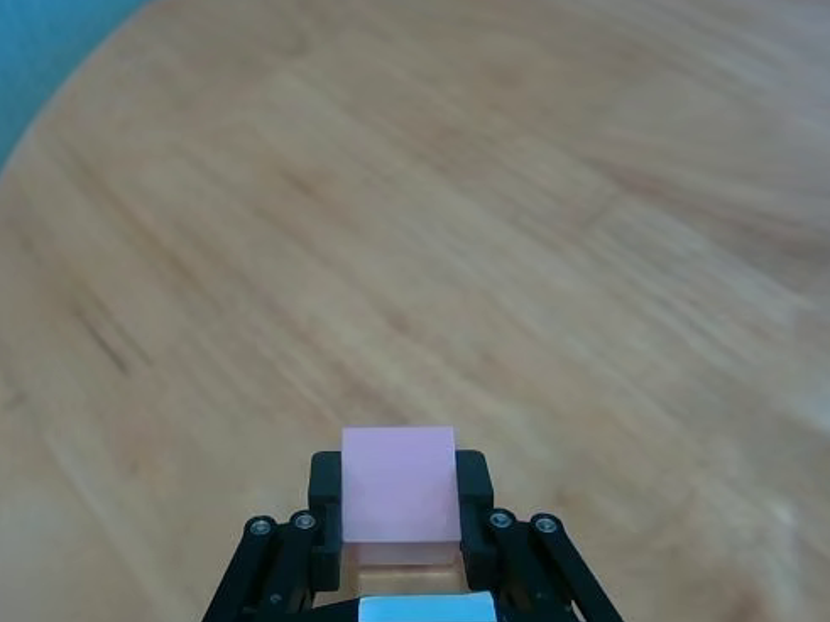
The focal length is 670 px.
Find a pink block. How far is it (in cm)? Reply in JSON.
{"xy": [401, 491], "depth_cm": 16.8}
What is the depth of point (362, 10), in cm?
34.5
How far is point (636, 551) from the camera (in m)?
0.190
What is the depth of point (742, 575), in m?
0.185
